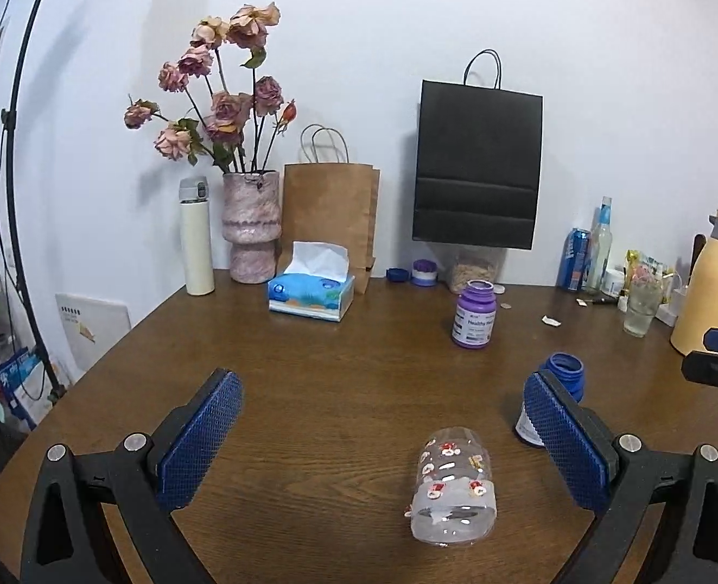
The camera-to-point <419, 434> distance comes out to 0.33 metres.
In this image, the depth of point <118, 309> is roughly 0.88 metres.
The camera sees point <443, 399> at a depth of 0.39 metres.
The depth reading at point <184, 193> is 0.55 metres.
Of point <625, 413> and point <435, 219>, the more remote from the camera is point <435, 219>.
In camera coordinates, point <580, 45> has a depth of 0.54 metres.
